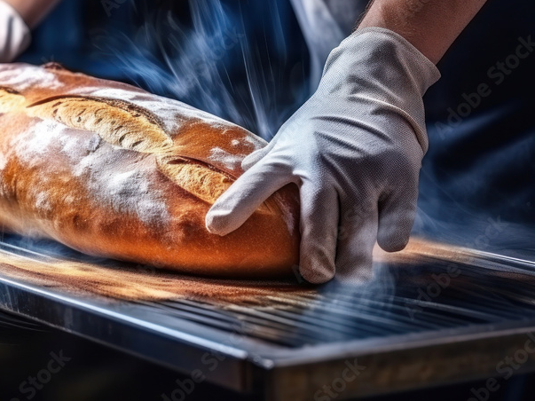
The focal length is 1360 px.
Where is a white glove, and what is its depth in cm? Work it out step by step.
Position in the image: (346, 157)
Endpoints: (300, 271), (405, 40)
Size in pixels = √((405 − 300)² + (271 − 40)²) = 254 px
True size ≈ 19.9 cm
Distance from the camera = focal length × true size / size in pixels = 1360 × 19.9 / 254 = 106.6 cm
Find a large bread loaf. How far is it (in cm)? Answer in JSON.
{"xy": [42, 161], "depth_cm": 116.3}
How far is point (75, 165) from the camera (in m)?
1.143
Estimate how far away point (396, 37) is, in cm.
110.8
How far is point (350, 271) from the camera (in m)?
1.061
